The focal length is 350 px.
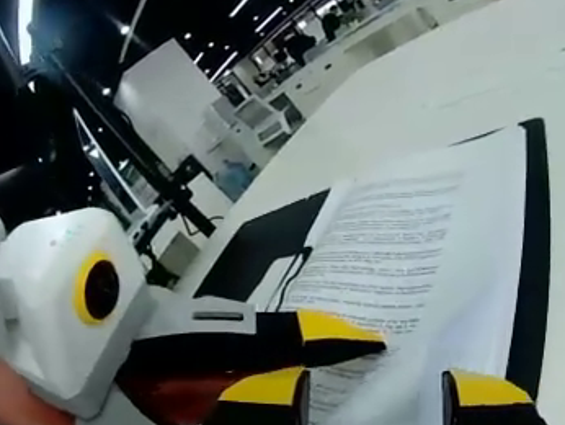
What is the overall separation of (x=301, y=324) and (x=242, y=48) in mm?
5932

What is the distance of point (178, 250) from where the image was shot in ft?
6.482

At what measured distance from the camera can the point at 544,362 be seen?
10.4 centimetres

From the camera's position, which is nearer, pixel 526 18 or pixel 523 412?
pixel 523 412

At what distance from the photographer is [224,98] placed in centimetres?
394.8

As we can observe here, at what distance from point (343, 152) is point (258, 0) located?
570.6 cm

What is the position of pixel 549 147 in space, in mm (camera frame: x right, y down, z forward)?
(186, -50, 189)

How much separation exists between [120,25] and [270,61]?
2.657 m

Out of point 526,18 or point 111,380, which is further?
point 526,18

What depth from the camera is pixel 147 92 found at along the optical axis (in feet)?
14.091

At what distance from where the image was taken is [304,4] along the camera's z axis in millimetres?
5054

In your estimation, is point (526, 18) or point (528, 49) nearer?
point (528, 49)

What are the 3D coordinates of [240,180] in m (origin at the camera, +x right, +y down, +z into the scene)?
(-0.510, -0.380, 4.149)

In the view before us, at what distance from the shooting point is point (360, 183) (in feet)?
1.140

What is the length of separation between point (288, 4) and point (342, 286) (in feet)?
19.600

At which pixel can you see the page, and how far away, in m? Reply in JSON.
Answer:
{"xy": [405, 268], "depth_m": 0.206}

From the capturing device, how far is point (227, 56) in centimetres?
535.3

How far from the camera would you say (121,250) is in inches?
5.29
